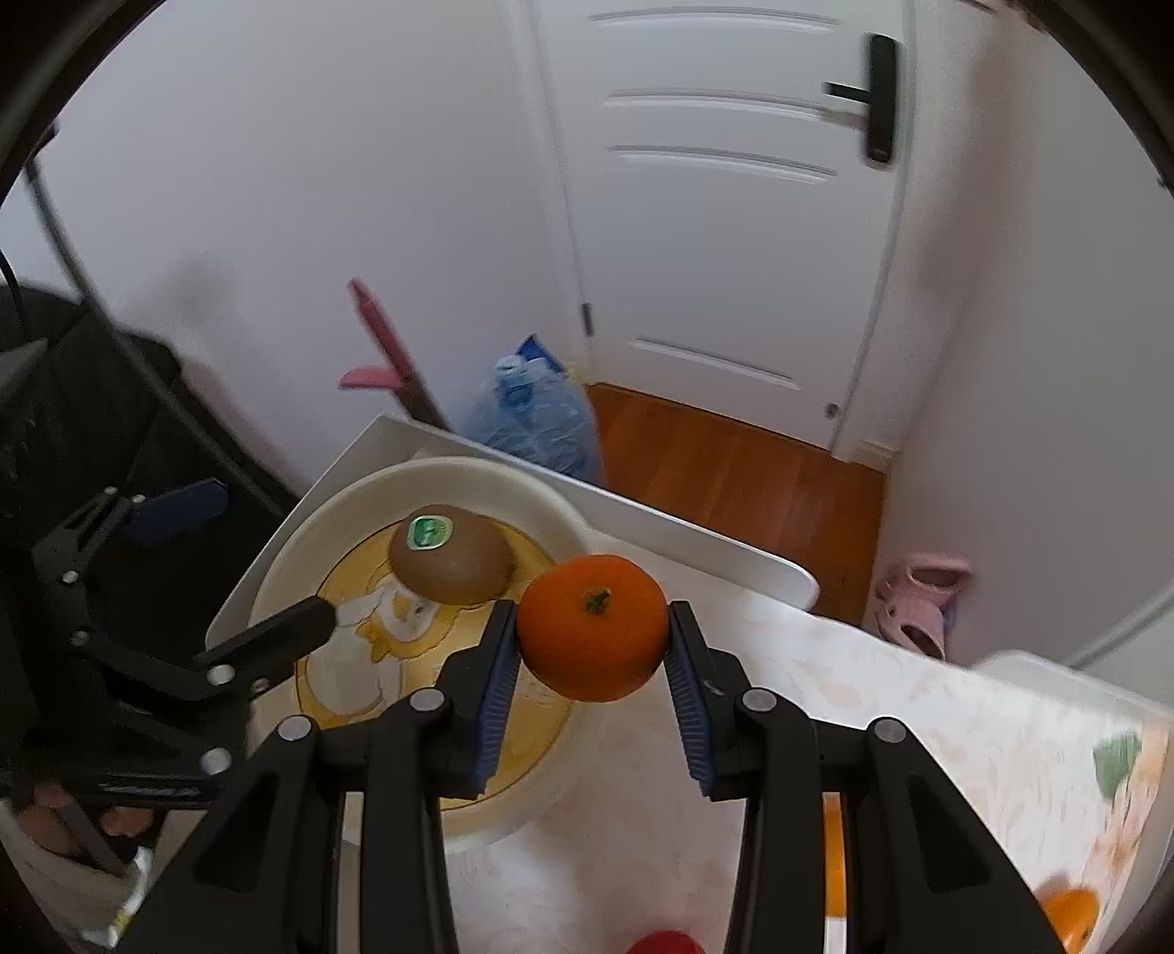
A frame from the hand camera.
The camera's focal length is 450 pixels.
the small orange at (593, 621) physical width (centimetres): 3.7
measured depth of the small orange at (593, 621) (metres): 0.101
